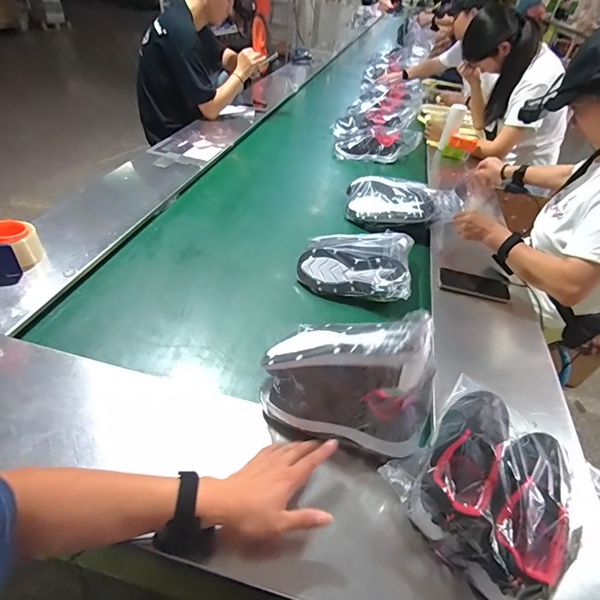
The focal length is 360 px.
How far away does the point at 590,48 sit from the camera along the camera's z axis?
0.802m

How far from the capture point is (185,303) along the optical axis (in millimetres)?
808

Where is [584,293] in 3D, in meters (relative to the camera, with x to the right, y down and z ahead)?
(0.618, -0.010, 0.792)

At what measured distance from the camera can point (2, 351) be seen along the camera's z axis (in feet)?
2.102

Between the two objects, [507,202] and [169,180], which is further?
[507,202]

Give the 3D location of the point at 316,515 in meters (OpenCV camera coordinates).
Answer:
(0.020, 0.259, 0.414)

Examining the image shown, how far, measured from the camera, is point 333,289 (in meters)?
0.860

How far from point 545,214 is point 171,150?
4.189 ft

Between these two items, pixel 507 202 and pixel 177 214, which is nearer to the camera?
pixel 177 214

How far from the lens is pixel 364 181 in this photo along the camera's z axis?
119.2cm

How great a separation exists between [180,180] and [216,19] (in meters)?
0.953

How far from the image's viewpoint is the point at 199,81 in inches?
62.41

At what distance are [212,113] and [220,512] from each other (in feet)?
5.603

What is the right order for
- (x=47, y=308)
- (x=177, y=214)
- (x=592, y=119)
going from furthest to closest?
1. (x=177, y=214)
2. (x=592, y=119)
3. (x=47, y=308)

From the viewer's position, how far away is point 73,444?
520 mm

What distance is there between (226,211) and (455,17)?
1.958 meters

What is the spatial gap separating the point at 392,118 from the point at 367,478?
1.708m

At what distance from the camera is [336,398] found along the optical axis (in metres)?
0.527

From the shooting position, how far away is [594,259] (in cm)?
77.0

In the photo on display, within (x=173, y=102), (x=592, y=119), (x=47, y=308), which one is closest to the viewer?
(x=47, y=308)

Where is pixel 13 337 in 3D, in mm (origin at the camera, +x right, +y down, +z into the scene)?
(-538, 74, 668)

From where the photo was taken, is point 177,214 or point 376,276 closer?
point 376,276

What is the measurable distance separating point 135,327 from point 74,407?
219 mm
